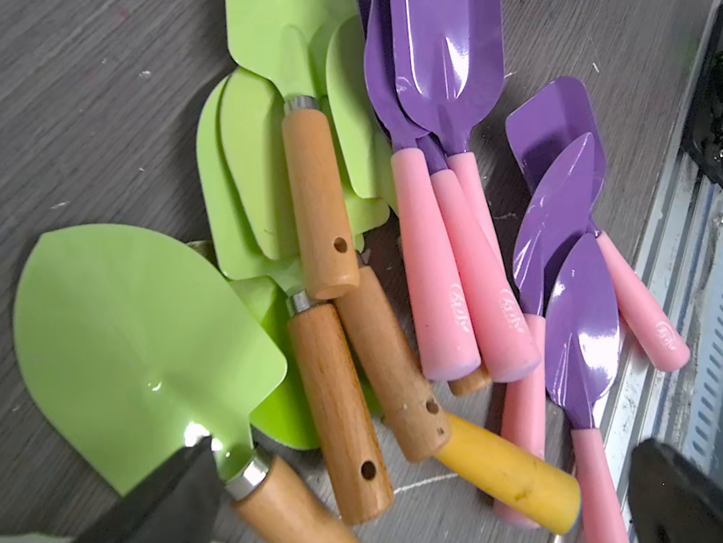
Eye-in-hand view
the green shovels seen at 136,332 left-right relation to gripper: Left
